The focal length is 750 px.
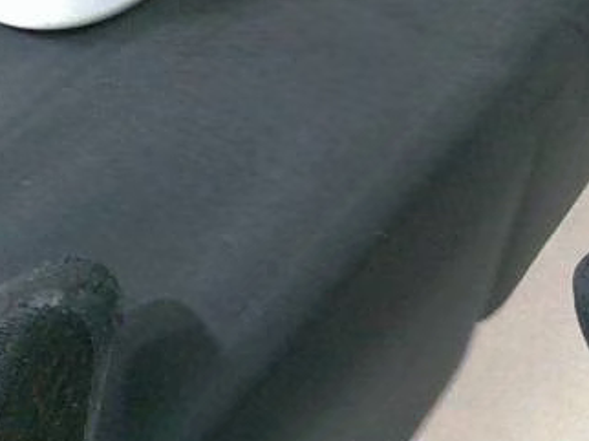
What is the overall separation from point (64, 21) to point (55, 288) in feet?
0.38

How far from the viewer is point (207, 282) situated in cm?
14.2

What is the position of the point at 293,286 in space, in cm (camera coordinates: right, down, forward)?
(0.0, 1.2, 14.0)

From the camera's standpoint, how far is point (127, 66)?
0.18 meters

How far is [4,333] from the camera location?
76mm

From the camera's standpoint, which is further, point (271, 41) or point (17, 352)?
point (271, 41)

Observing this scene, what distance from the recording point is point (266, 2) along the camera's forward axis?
0.19 metres

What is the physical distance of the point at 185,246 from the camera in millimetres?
147

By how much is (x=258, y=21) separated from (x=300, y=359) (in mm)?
90

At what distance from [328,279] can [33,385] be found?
7.5cm

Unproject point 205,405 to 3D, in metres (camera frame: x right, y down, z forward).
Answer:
(-0.015, 0.031, 0.126)

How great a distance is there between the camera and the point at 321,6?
18.7cm

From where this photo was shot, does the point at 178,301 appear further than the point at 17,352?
Yes

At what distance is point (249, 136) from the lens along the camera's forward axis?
164 millimetres

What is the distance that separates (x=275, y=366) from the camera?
0.13 m

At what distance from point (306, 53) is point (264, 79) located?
0.01 meters

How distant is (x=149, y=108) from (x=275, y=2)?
0.147ft

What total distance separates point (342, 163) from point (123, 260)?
49 mm

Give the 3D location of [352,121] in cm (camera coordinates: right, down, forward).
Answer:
(1.3, -2.2, 16.5)

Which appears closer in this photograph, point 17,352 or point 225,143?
point 17,352

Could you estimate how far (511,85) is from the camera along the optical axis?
0.17 metres
